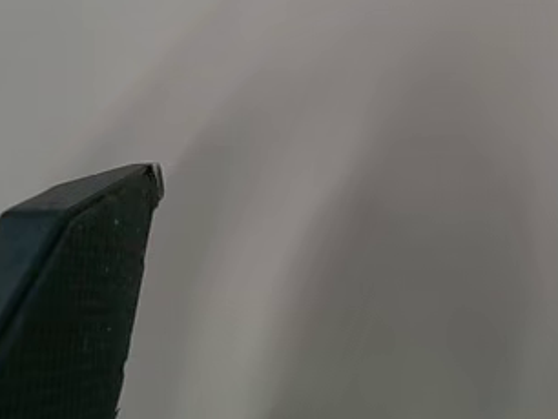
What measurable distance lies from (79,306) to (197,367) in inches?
1.80

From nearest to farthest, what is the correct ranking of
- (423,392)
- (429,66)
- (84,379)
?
(84,379), (423,392), (429,66)

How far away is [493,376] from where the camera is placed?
0.116m

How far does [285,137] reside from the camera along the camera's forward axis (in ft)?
0.483

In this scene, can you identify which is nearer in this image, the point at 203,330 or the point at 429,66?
the point at 203,330

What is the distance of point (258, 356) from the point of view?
0.122 m

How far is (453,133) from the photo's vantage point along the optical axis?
146 millimetres

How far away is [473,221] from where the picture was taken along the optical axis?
134 millimetres

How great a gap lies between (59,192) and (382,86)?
0.271 feet

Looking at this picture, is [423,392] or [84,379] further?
[423,392]

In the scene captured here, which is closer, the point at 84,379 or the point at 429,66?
the point at 84,379

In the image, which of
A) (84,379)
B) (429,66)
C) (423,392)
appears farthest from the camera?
(429,66)

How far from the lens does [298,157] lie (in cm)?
14.4

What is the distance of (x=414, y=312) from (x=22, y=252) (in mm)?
72

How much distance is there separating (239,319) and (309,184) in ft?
0.099

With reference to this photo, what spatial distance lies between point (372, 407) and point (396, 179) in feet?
0.147

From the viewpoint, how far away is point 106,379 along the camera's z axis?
85mm

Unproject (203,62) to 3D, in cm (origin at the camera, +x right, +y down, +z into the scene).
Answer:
(-1.6, -3.3, 16.0)

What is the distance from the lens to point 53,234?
0.246ft

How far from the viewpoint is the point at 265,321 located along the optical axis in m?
0.125

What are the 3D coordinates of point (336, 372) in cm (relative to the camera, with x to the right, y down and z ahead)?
(1.0, 2.6, 12.0)

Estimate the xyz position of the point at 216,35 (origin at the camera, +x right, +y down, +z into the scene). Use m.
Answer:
(-0.014, -0.040, 0.165)

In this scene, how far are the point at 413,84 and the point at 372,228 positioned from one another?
38 millimetres
